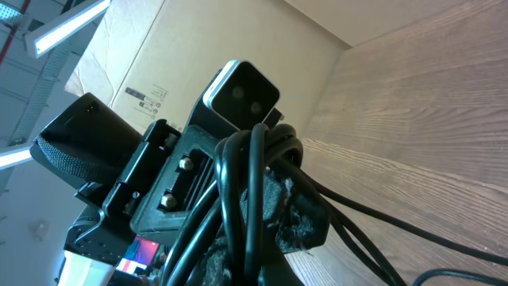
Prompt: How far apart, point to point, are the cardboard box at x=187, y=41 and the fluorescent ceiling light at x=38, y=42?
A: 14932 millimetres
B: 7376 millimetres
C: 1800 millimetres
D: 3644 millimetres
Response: C: 1800 millimetres

